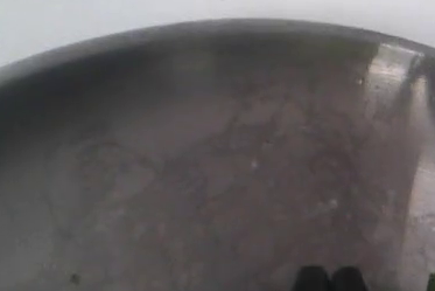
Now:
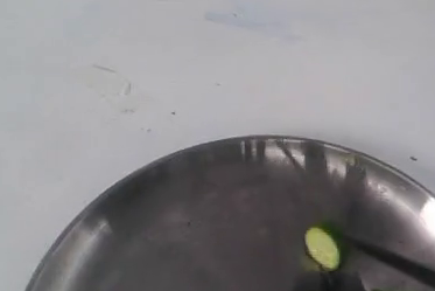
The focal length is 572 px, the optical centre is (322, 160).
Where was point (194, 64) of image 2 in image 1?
out of view
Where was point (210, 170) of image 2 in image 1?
[132, 97]
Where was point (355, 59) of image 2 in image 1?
out of view
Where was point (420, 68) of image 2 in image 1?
out of view
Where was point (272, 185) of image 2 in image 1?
[291, 133]
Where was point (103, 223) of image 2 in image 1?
out of view
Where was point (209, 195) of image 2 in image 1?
[134, 170]
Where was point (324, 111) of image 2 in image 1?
out of view
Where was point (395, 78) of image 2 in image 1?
out of view
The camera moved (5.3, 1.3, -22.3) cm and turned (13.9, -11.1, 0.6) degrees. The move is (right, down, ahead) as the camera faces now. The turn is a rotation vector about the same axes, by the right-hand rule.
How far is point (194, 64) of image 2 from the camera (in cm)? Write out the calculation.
In image 1: out of view, so can't triangulate
Estimated depth: about 43.1 cm
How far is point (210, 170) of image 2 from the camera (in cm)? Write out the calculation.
In image 1: (132, 97)
Lens distortion: small
Corrected for the turn = (132, 97) rotated by (-13.9, 11.1, -0.6) degrees = (249, 238)
Disparity in y = 238 - 170 = 68 px
Pixels from centre = 238 - 160 = 78 px
Depth = (focal length * move down - pixels from centre * move ahead) / disparity = (572 * 1.3 - 78 * (-22.3)) / 68 = (743.6 - (-1739.4)) / 68 = 2483 / 68 = 36.5 cm
